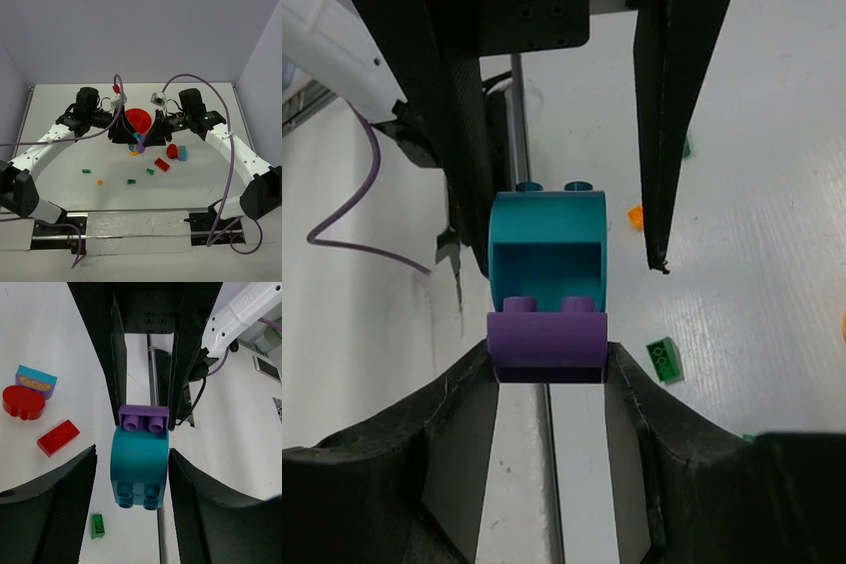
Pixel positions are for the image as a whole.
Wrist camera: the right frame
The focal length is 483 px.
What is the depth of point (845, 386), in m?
0.324
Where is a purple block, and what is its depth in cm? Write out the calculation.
Position in the image: (548, 344)
Opposite edges: (488, 340), (606, 340)
Size in the image = 606 - 488 = 118 px
Physical size ~ 3.1 cm
Distance = focal length * physical size / size in the image = 483 * 3.1 / 118 = 12.7 cm
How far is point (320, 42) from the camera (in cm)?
37.8
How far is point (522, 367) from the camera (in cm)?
13.1
